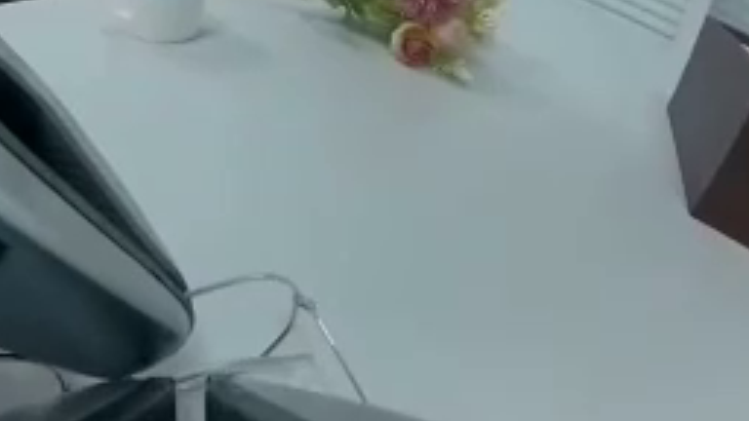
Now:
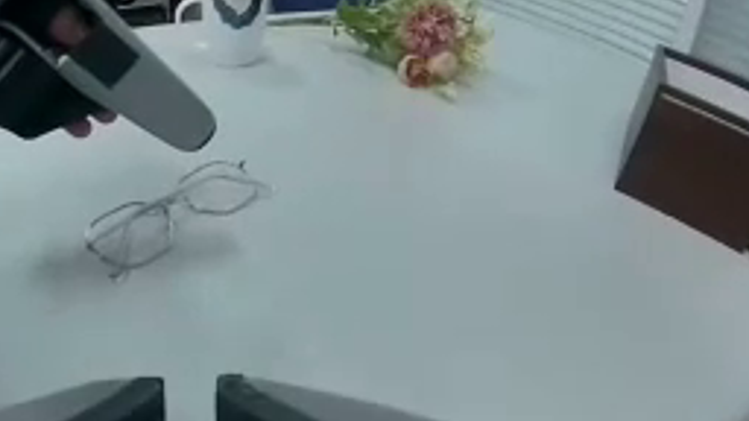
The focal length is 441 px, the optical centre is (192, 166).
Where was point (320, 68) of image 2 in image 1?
[285, 40]
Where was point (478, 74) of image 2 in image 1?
[490, 48]
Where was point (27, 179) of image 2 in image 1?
out of view
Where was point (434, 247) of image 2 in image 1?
[501, 365]
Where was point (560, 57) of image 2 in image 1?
[563, 24]
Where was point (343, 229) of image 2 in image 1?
[350, 345]
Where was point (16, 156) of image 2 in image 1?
out of view
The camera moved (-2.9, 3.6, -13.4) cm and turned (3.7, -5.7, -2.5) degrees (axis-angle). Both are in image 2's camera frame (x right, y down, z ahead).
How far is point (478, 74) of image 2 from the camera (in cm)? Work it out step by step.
In image 1: (490, 48)
Lens distortion: too large to triangulate
Depth by eye ~ 49.3 cm
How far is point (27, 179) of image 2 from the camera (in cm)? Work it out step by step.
In image 1: out of view, so can't triangulate
Depth by eye ~ 32.5 cm
